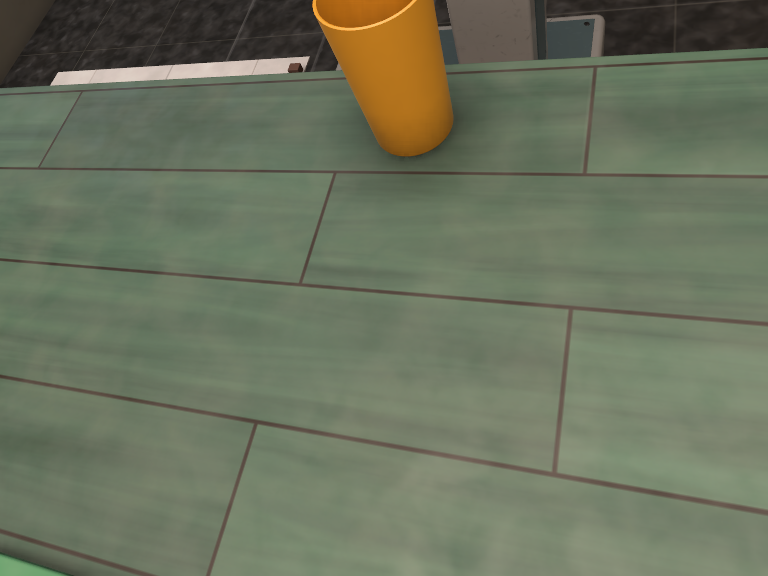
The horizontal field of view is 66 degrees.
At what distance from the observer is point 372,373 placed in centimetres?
33.7

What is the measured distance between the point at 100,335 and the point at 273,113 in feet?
0.684

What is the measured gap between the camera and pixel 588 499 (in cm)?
27.7

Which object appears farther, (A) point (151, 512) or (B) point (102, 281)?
(B) point (102, 281)

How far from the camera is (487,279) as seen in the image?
1.131 feet

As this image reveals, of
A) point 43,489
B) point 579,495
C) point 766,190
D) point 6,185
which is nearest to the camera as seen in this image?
point 579,495

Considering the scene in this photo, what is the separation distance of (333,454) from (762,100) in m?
0.324

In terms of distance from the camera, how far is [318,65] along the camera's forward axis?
5.323 feet

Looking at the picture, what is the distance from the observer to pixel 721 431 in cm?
27.5

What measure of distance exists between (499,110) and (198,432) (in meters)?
0.284

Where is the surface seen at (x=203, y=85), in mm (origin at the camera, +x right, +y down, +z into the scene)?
(-154, -172, 503)

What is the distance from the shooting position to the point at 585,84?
0.392m

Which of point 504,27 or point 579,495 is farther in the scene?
point 504,27

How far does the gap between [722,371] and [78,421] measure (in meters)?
0.373

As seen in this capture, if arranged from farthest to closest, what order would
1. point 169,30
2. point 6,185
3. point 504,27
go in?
point 169,30 → point 504,27 → point 6,185

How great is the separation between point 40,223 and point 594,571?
46.4 cm

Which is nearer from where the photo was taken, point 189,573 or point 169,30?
point 189,573

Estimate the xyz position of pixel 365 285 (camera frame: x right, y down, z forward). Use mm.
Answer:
(-11, -2, 366)

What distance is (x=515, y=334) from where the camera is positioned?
324 millimetres

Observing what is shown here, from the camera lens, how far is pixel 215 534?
318mm

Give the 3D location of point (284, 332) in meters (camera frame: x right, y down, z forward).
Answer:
(-0.062, 0.028, 0.366)

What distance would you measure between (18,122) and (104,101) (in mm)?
94

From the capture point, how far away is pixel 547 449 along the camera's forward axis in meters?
0.292
